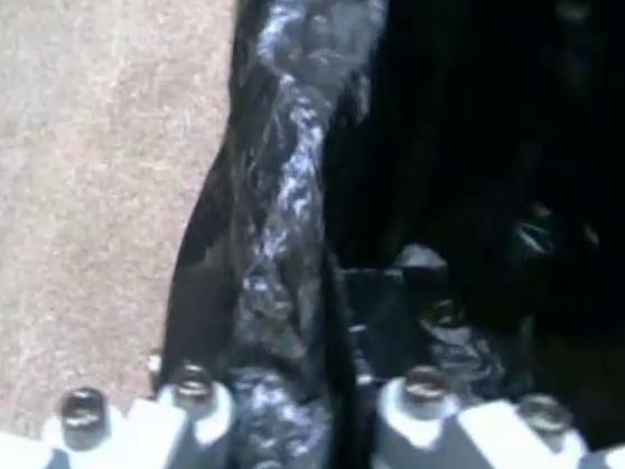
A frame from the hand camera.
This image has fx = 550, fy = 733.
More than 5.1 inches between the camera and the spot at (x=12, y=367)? yes
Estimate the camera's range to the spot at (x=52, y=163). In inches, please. roughly 13.9 inches
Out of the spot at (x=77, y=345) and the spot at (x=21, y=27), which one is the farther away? the spot at (x=21, y=27)
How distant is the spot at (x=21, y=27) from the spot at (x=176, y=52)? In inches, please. roughly 4.7 inches
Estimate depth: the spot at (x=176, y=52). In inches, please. roughly 15.4 inches
